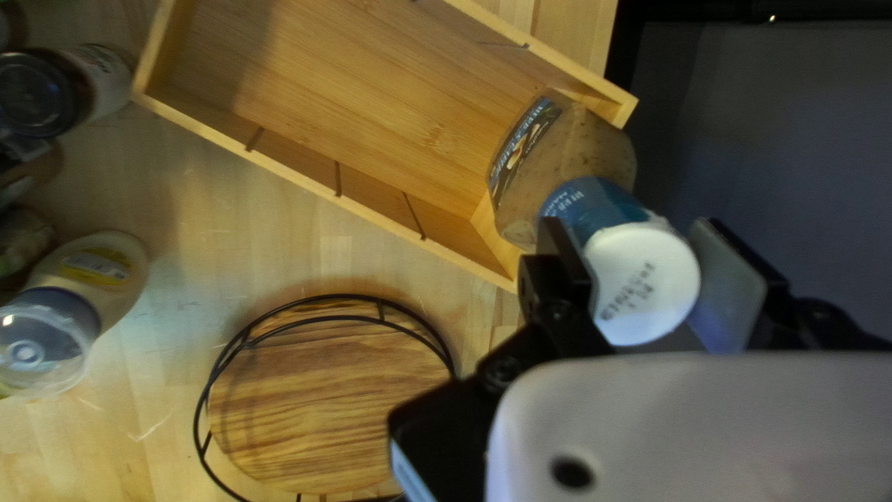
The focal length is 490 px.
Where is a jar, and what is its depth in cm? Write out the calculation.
Location: (63, 86)
Endpoints: (62, 50), (68, 130)
Size in the image = √((68 - 62)² + (130 - 50)²) = 80 px
True size ≈ 4.4 cm
Distance from the camera = focal length × true size / size in the image = 490 × 4.4 / 80 = 26.9 cm
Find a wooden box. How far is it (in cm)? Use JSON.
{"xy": [367, 95], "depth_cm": 37.6}
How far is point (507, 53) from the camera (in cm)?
37.6
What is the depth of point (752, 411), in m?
0.071
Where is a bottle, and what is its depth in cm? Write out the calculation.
Location: (79, 295)
Endpoints: (25, 286), (97, 337)
Size in the image = √((97 - 25)² + (337 - 286)²) = 88 px
True size ≈ 5.0 cm
Distance from the camera = focal length × true size / size in the image = 490 × 5.0 / 88 = 27.8 cm
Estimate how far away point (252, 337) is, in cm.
42.2
